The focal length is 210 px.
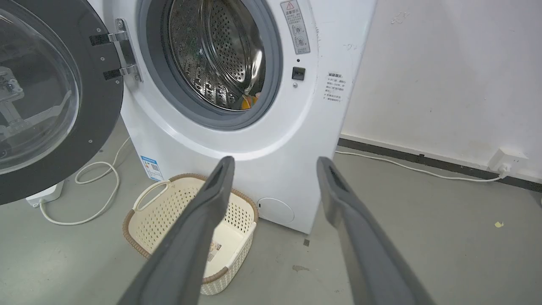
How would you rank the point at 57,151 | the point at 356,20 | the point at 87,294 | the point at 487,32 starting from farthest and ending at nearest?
1. the point at 487,32
2. the point at 87,294
3. the point at 57,151
4. the point at 356,20

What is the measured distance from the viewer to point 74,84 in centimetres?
35.5

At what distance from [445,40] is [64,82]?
1016 mm

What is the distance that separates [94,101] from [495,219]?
128.5 cm

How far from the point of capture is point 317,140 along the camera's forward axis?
41.7 cm

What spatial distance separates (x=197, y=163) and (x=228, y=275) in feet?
1.012

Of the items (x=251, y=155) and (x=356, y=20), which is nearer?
(x=356, y=20)

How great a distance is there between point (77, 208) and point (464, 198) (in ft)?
4.701

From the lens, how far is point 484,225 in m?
0.678

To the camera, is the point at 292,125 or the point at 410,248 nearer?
the point at 292,125

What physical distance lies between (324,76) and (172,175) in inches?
23.06

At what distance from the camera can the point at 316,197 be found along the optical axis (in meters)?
0.512

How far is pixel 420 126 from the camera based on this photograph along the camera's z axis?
830mm

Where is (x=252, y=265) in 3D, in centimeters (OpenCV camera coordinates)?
(-5.0, 31.7, 57.5)

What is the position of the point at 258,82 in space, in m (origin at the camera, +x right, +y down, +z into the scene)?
(-0.043, -0.272, 0.808)

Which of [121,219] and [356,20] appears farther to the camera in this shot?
[121,219]

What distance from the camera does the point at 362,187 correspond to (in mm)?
816

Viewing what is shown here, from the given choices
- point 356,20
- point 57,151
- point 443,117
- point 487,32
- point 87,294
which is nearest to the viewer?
point 356,20

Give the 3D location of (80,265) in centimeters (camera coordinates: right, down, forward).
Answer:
(-52.5, 31.5, 54.3)

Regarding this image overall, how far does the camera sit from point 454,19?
2.005ft

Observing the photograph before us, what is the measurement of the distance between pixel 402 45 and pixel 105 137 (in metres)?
0.952

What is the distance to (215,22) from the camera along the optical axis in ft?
2.455

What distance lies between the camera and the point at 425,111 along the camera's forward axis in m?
0.793
